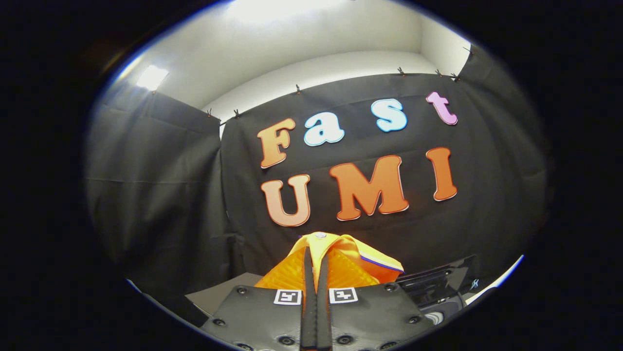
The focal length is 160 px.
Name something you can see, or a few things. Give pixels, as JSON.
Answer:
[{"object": "washing machine", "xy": [438, 285]}]

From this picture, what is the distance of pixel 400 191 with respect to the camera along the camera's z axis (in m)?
0.723

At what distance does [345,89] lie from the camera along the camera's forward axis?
3.008 ft

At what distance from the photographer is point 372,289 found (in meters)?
0.065

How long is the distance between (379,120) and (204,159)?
46.35 inches

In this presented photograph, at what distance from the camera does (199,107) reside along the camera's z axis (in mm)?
2043

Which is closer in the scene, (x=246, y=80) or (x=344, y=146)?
(x=344, y=146)

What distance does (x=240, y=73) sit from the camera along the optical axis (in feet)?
5.399

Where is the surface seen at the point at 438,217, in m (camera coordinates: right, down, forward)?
(0.652, 0.215, 0.638)

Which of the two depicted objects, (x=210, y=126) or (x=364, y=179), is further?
(x=210, y=126)

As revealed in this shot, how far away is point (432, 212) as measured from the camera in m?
0.654

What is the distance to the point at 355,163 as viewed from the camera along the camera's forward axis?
0.817 m

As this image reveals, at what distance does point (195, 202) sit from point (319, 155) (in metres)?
0.843

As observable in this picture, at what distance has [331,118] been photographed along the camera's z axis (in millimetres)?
906

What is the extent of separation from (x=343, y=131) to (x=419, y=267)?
1.008 m

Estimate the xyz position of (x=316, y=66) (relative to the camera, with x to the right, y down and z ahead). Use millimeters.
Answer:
(16, -1677, 1497)

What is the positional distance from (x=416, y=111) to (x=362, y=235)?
886mm

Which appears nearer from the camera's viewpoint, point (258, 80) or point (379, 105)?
point (379, 105)
